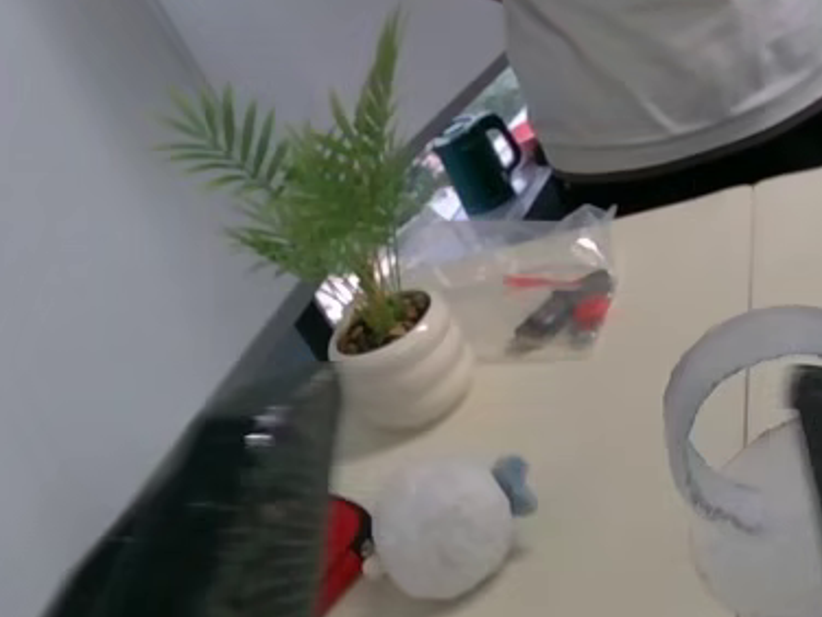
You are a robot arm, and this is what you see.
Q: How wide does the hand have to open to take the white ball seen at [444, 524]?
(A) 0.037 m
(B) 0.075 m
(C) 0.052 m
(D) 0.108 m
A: (B)
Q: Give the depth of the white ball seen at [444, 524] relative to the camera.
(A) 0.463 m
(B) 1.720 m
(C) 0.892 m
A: (A)
